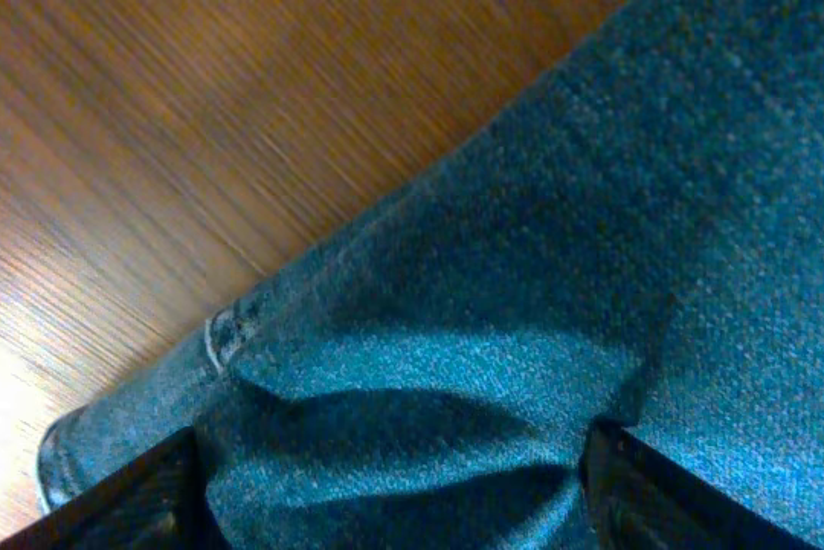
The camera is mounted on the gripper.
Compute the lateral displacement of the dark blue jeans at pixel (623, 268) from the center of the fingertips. 0.046 m to the right
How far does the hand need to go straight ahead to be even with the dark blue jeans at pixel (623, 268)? 0.020 m
